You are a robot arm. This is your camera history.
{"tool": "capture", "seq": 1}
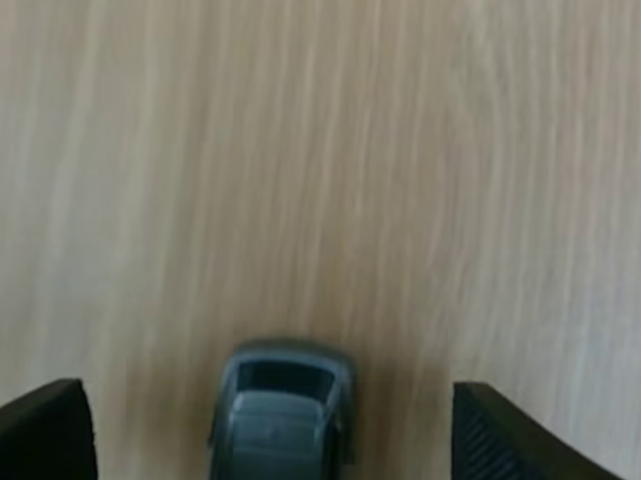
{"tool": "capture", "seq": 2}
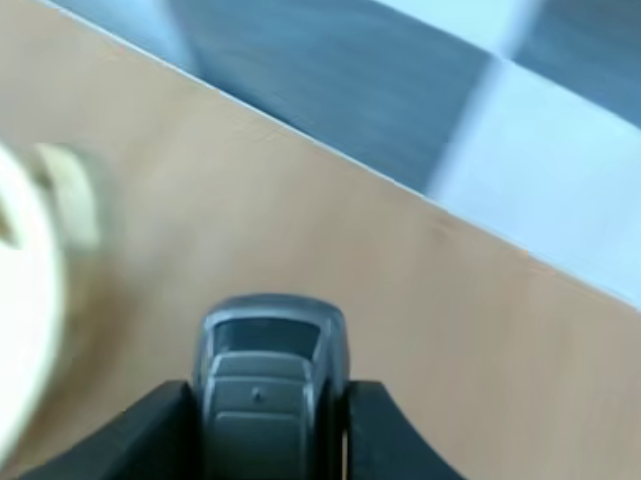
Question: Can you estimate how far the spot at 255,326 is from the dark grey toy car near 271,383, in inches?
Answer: The distance separating the dark grey toy car near 271,383 and the spot at 255,326 is roughly 0.4 inches.

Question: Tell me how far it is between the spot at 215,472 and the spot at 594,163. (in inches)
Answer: The distance from the spot at 215,472 to the spot at 594,163 is 8.6 inches.

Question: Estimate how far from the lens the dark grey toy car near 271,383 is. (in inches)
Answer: The range from the camera to the dark grey toy car near 271,383 is 4.1 inches.

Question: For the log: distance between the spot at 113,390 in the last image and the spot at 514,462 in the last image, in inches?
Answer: A string stretched from the spot at 113,390 in the last image to the spot at 514,462 in the last image would measure 6.6 inches.

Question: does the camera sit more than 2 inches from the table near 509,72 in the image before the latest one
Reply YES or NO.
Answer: YES

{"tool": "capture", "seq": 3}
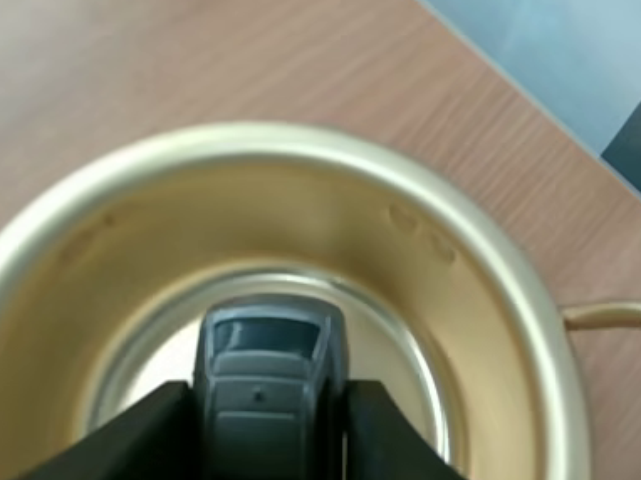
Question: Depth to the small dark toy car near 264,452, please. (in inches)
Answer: In this image, the depth of the small dark toy car near 264,452 is roughly 4.0 inches.

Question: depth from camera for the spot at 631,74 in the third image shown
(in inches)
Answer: The image puts the spot at 631,74 in the third image shown at a depth of 9.9 inches.

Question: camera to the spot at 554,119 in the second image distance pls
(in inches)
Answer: Judging by eye, the spot at 554,119 in the second image is 10.2 inches from the camera.

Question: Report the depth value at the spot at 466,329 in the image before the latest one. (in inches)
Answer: The depth of the spot at 466,329 in the image before the latest one is 11.3 inches.

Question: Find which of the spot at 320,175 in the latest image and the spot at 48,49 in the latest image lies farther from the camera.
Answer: Of the spot at 320,175 in the latest image and the spot at 48,49 in the latest image, the one with the larger depth is the spot at 48,49 in the latest image.

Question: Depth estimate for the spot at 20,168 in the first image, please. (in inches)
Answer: The estimated depth of the spot at 20,168 in the first image from the camera is 5.4 inches.

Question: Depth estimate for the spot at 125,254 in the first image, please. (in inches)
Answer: The spot at 125,254 in the first image is at a depth of 5.4 inches.

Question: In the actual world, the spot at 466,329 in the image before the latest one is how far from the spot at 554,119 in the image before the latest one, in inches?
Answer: The direct distance between the spot at 466,329 in the image before the latest one and the spot at 554,119 in the image before the latest one works out to 3.8 inches.

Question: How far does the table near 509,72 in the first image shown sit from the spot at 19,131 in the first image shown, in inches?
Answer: The estimated distance from the table near 509,72 in the first image shown to the spot at 19,131 in the first image shown is 4.1 inches.

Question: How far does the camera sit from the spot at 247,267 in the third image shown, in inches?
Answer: Along the camera's viewing axis, the spot at 247,267 in the third image shown is 9.1 inches out.

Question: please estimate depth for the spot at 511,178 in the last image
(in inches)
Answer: The spot at 511,178 in the last image lies at roughly 10.6 inches from the camera.

